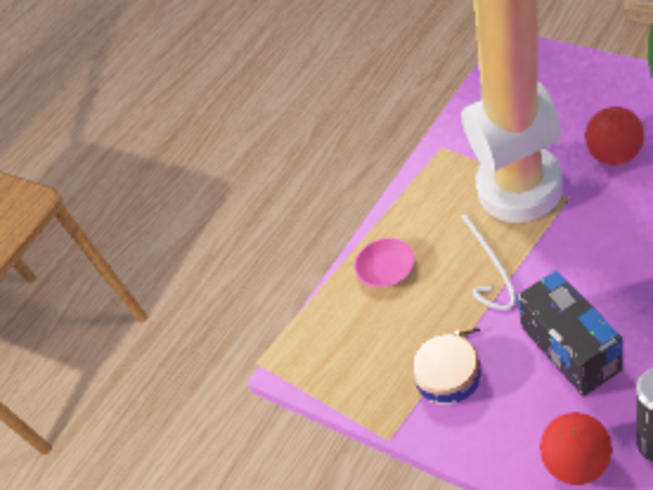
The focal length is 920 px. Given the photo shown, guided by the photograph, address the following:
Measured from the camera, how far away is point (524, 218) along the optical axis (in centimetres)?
124.3

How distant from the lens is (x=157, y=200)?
262.8 centimetres

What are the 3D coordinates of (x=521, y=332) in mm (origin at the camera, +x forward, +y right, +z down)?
(1145, 249, 111)

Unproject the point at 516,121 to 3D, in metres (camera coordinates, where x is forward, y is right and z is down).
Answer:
(1.127, 0.237, -0.154)

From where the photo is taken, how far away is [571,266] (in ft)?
3.894

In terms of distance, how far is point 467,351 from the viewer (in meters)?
1.108

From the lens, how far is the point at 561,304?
41.97 inches

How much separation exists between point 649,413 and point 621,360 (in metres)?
0.153

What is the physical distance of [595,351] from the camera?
101.5 cm

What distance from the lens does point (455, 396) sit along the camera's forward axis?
109.1cm

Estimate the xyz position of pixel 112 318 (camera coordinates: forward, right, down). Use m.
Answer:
(2.401, -0.528, 0.186)

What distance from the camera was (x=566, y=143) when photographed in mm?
1323

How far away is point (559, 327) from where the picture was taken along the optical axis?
1047 millimetres
